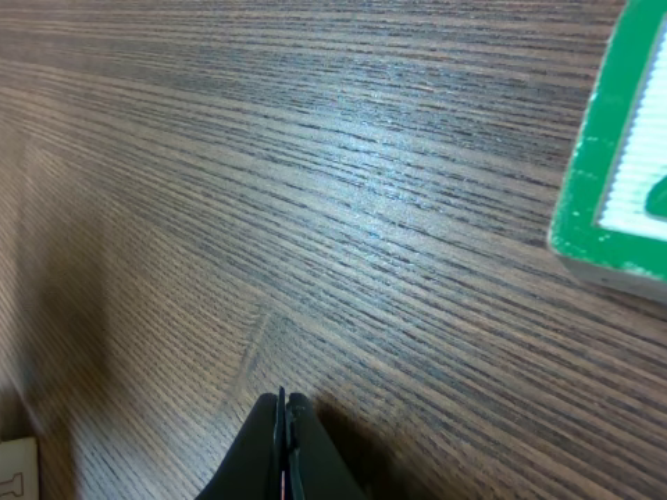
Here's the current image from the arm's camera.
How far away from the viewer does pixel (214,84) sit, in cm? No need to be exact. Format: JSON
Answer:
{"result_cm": 13}
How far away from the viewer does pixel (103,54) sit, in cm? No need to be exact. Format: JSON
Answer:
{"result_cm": 16}
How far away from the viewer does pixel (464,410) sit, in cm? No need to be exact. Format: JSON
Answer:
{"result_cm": 8}
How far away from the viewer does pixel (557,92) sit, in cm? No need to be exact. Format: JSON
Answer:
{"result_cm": 8}
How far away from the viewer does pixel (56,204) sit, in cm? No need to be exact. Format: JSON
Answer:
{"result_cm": 17}
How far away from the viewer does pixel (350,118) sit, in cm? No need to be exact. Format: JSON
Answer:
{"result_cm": 10}
